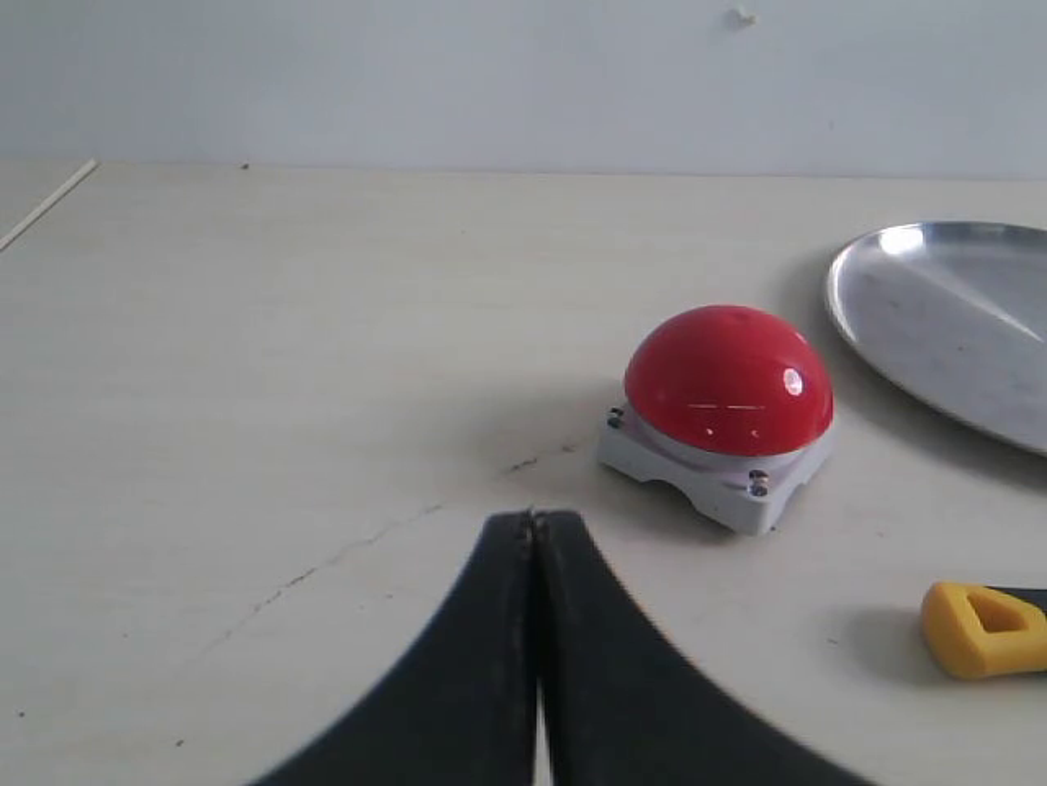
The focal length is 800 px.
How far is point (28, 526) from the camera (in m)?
0.358
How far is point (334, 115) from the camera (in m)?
0.664
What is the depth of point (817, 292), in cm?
52.8
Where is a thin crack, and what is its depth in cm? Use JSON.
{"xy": [331, 560], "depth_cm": 34.3}
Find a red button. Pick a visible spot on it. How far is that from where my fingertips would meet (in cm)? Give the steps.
Where the fingertips would meet: at (531, 571), depth ≈ 12.0 cm
Red button: at (728, 382), depth ≈ 31.6 cm
Ahead = object depth - fingertip depth = 31.6 - 12.0 = 19.6 cm
Right of the fingertips ≈ 8.0 cm
Down from the fingertips ≈ -2.2 cm
Straight-line distance = sqrt(ahead^2 + right^2 + down^2) = sqrt(19.6^2 + 8.0^2 + (-2.2)^2) = 21.3 cm
